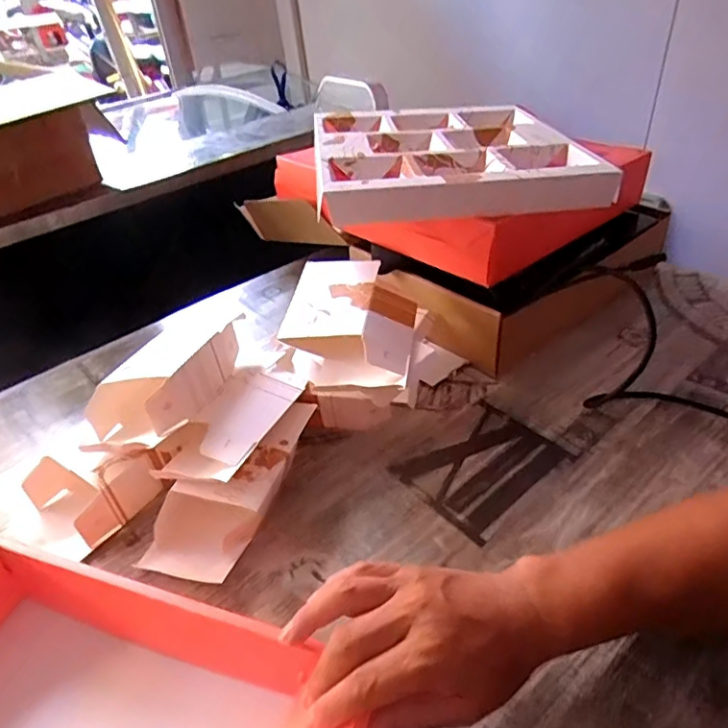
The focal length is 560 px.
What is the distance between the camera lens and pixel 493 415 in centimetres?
59.5

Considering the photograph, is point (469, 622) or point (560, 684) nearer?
point (469, 622)

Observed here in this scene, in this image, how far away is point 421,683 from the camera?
0.315 meters

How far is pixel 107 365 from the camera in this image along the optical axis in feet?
2.408

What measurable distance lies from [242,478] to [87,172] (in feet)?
2.353

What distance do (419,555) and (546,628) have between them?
146mm

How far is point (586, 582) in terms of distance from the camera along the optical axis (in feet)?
1.159

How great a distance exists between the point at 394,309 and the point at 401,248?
129 mm

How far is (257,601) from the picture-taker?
0.451 m

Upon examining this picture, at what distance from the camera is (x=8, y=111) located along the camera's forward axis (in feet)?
2.816

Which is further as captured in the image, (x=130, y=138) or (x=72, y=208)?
(x=130, y=138)

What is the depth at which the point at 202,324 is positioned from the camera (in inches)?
28.51

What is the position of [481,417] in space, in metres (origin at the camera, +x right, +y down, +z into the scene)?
(0.124, 0.056, 0.590)

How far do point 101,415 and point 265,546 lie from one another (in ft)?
0.657

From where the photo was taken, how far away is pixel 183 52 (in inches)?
85.87

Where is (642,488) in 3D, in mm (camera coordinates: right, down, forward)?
(254, 113, 512)

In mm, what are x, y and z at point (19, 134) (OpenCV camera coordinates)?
(-532, -354, 868)

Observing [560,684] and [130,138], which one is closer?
[560,684]

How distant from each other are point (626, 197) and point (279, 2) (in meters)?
1.690

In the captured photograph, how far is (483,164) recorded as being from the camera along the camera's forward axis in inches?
25.21

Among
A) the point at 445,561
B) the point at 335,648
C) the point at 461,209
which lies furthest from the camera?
the point at 461,209

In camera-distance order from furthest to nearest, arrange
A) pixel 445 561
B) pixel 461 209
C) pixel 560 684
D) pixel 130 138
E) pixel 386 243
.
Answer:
1. pixel 130 138
2. pixel 386 243
3. pixel 461 209
4. pixel 445 561
5. pixel 560 684

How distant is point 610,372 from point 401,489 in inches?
11.13
